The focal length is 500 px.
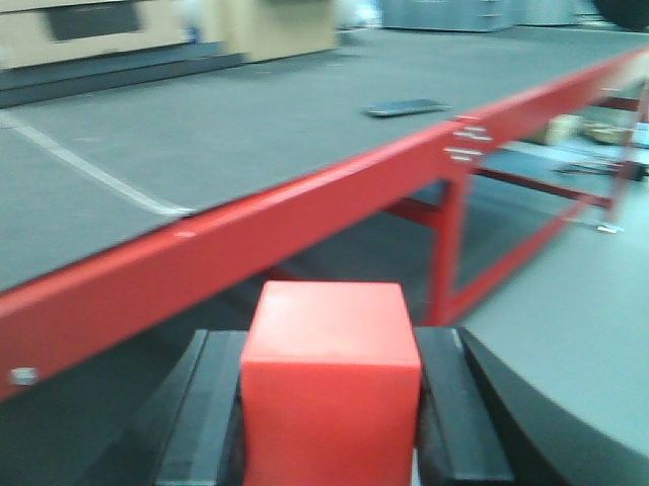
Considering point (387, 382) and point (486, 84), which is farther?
point (486, 84)

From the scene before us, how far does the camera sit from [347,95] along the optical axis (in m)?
1.204

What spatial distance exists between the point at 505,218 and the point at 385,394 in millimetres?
2277

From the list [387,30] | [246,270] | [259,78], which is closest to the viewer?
[246,270]

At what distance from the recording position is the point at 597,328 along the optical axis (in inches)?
60.81

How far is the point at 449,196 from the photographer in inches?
40.93

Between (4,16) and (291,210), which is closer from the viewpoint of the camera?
(291,210)

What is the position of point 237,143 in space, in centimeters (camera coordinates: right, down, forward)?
(-15.9, -14.9, 91.2)

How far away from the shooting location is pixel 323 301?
11.4 cm

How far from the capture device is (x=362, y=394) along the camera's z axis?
0.097 m

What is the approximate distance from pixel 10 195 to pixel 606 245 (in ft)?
6.538

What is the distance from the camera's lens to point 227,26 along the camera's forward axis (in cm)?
160.3

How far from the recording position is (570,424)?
0.079 metres

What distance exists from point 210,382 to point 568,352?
5.171ft

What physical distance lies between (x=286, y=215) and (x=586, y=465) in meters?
0.642

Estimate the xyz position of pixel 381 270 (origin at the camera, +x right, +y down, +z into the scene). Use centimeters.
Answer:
(21.2, 17.3, 189.9)

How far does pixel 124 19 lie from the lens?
51.51 inches

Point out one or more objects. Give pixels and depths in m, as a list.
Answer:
- magnetic block [329, 390]: 0.096 m
